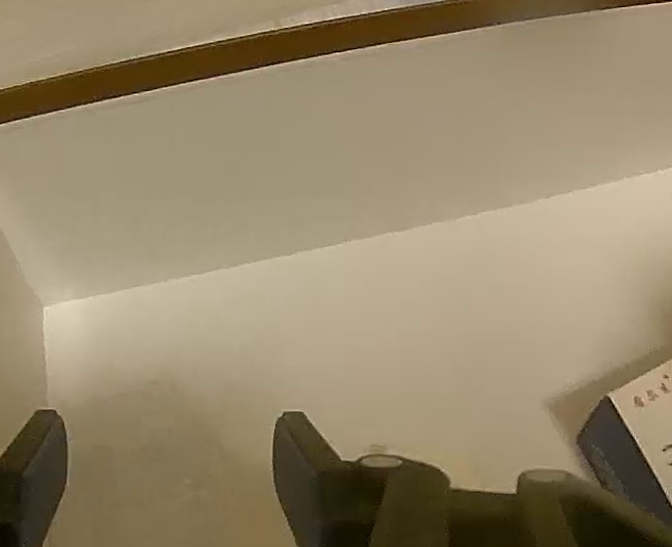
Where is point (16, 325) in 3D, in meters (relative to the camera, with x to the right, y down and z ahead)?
(-0.116, 0.020, 0.262)

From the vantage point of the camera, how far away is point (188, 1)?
15.74 inches

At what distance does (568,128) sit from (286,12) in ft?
0.65

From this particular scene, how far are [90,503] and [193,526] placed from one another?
3.9cm

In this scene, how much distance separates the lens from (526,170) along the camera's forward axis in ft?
1.06

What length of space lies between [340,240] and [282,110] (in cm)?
8.3

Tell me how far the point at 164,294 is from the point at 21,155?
9.5 centimetres

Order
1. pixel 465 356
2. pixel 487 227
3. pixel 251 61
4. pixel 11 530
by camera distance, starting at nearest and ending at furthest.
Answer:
pixel 11 530 → pixel 251 61 → pixel 465 356 → pixel 487 227

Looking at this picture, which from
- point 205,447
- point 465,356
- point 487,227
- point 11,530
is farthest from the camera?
point 487,227

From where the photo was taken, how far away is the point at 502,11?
251mm

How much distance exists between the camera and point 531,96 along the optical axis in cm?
28.4

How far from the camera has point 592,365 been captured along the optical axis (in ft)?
0.97

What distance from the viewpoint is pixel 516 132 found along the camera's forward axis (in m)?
0.30

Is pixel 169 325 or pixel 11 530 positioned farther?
pixel 169 325

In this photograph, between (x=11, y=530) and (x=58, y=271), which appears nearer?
(x=11, y=530)

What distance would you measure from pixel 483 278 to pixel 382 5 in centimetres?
20.1

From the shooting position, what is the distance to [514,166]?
317 millimetres

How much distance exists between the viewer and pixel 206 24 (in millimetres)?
416

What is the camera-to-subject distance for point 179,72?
9.19 inches

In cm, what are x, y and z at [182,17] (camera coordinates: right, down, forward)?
(-8.3, -14.4, 40.7)

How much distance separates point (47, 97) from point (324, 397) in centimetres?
14.8

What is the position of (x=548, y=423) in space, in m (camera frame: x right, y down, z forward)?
(0.083, 0.056, 0.282)

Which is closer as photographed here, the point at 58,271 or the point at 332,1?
the point at 58,271
